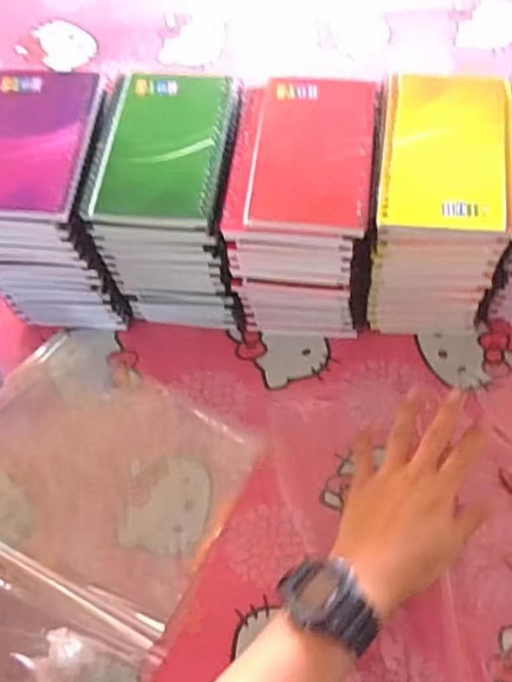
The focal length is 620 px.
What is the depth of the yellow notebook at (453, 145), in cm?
42.1
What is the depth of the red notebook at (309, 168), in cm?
43.7
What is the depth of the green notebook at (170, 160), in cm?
44.1
